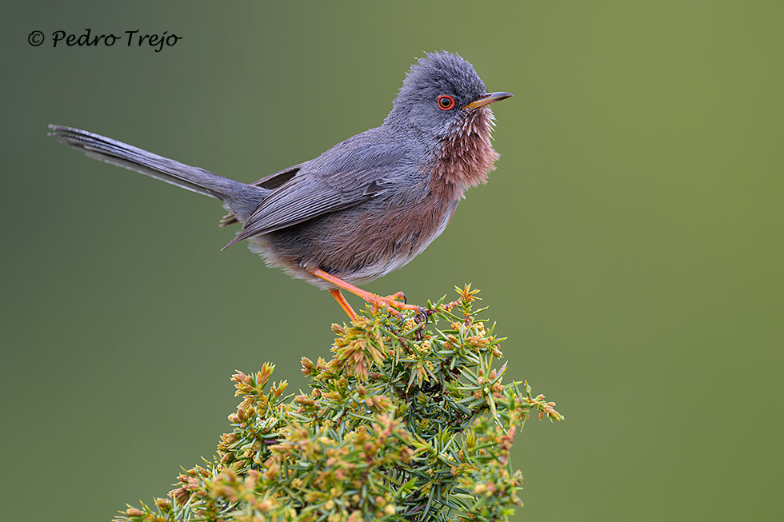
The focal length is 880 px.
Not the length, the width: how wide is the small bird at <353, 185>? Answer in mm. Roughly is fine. 44
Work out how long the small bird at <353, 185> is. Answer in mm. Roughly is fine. 117
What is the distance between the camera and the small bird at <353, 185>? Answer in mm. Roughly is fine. 234
